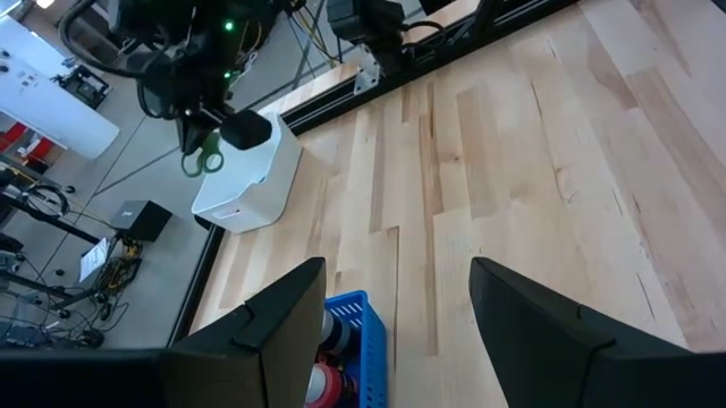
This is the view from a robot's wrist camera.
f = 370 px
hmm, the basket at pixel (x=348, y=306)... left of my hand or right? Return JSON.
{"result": "left"}
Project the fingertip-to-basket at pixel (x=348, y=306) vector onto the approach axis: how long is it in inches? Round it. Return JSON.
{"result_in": 8}
